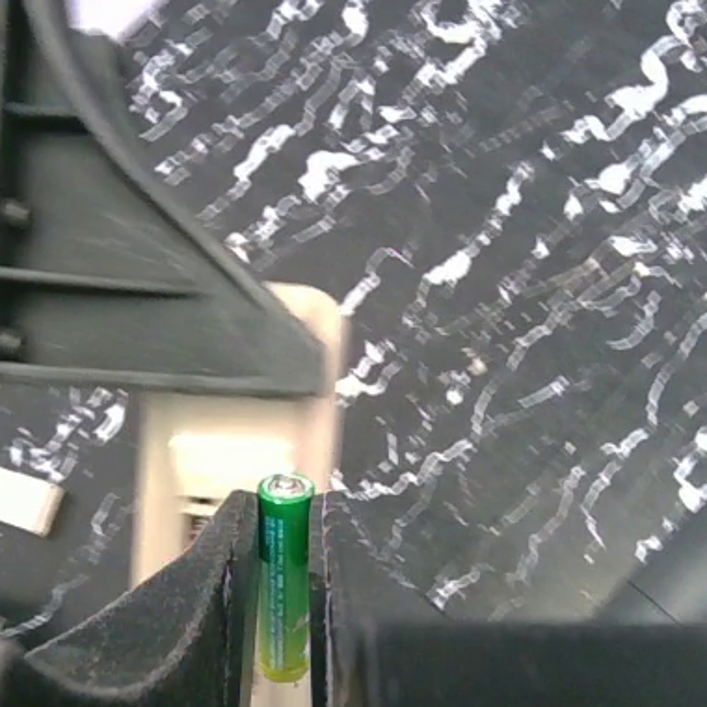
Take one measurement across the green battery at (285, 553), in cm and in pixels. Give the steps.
True size ≈ 4.0 cm
Endpoints: (285, 473), (285, 681)
Size in pixels = 681 − 473 = 208 px
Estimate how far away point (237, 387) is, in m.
0.189
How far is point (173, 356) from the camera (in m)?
0.190
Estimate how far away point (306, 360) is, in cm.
19.1
